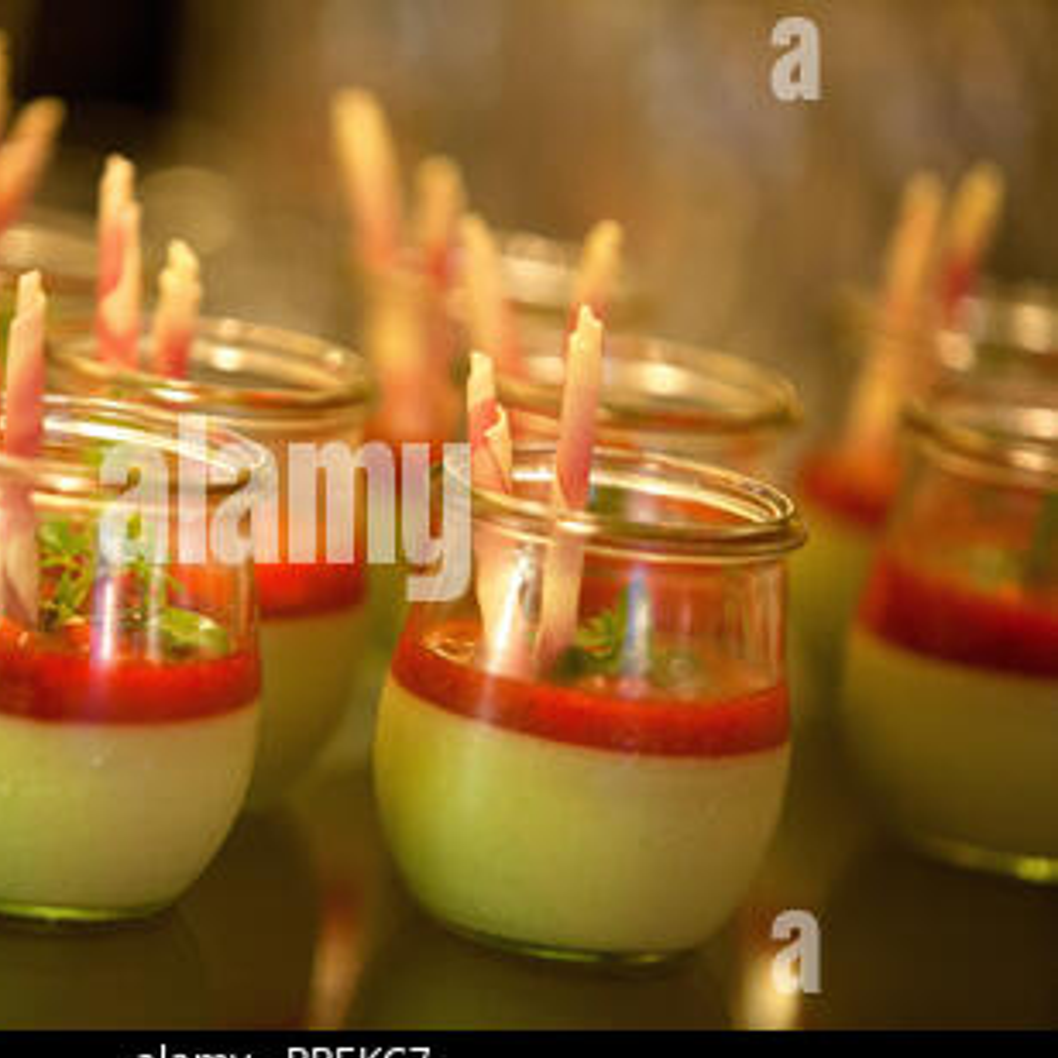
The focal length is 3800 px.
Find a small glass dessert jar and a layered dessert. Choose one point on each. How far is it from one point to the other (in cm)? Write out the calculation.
Small glass dessert jar: pixel (60, 664), depth ≈ 62.2 cm
Layered dessert: pixel (42, 757), depth ≈ 62.4 cm
Gap in the image plane ≈ 1.6 cm
Depth gap = 62.4 − 62.2 = 0.2 cm
Distance = √(gap in the image plane² + depth gap²) = √(1.6² + 0.2²) = 1.6 cm
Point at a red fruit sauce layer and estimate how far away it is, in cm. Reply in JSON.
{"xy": [39, 668], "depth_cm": 62.1}
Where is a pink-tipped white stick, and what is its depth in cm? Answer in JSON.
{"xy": [571, 486], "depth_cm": 64.2}
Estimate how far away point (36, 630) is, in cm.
62.4
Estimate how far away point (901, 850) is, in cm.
76.1
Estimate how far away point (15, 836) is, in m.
0.630
